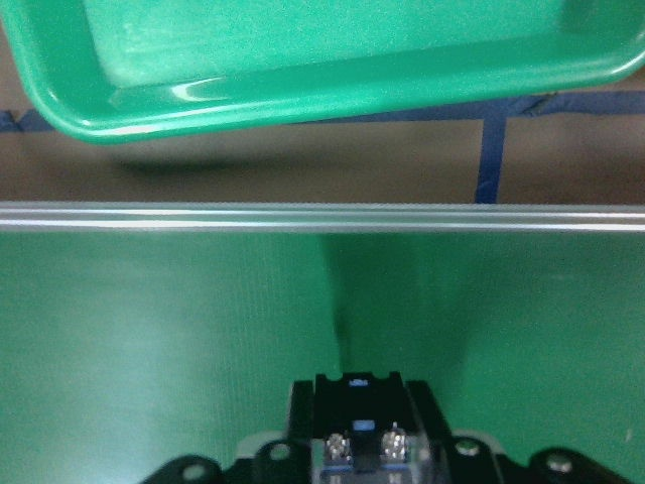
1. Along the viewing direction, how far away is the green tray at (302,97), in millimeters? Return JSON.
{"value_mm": 183}
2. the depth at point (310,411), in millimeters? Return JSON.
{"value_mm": 136}
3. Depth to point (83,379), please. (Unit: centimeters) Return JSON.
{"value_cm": 18.0}
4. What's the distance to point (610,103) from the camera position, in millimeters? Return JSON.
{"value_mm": 205}
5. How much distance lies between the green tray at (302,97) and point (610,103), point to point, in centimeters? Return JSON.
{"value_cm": 13.6}
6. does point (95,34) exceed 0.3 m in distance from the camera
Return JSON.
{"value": false}
